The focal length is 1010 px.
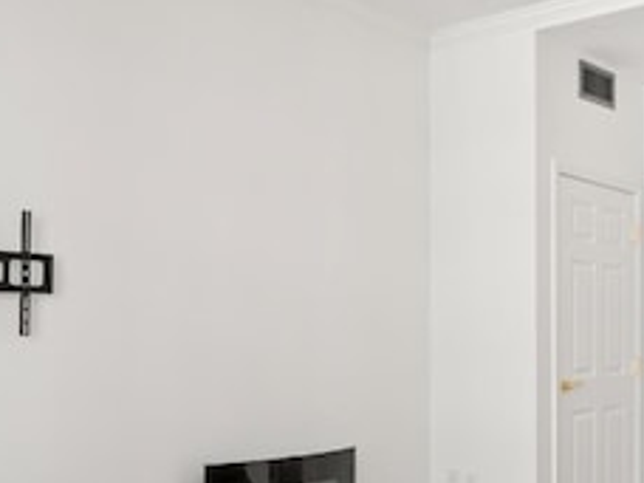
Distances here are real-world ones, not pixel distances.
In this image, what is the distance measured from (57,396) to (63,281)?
0.43 m

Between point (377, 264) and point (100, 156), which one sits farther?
point (377, 264)

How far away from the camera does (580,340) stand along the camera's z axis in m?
5.41

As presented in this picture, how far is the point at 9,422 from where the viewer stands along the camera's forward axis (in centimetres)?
369

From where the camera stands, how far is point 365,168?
5.25 meters

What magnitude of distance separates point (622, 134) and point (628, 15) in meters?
1.11

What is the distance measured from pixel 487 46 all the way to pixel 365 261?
1.33 meters

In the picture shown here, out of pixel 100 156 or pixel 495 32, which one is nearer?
pixel 100 156

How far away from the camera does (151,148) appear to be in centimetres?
426

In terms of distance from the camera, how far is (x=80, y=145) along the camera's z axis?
4.01 m

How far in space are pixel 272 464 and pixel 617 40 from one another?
9.34 ft

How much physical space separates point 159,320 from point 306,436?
3.26 ft

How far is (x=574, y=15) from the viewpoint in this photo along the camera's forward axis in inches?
199

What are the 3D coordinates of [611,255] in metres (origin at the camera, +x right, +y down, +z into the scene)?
(1.66, 0.08, 5.71)

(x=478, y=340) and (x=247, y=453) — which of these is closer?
(x=247, y=453)

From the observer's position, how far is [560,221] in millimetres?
5331

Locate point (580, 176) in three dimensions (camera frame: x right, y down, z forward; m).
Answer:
(1.41, -0.35, 5.50)

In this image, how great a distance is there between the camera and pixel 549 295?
5.20 m

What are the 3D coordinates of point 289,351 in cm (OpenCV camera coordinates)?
(-14, 52, 473)

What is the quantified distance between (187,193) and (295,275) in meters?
0.70

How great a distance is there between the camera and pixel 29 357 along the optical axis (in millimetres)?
3773
